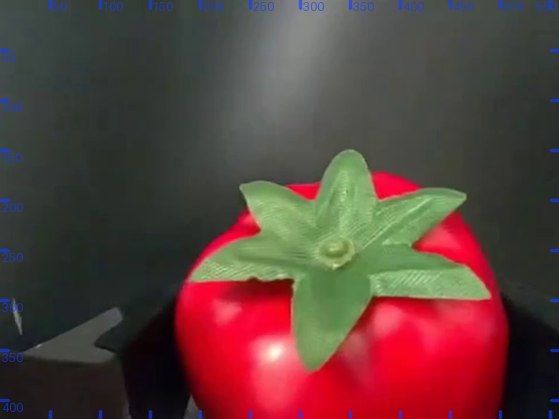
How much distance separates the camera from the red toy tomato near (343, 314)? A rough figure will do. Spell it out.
Six centimetres

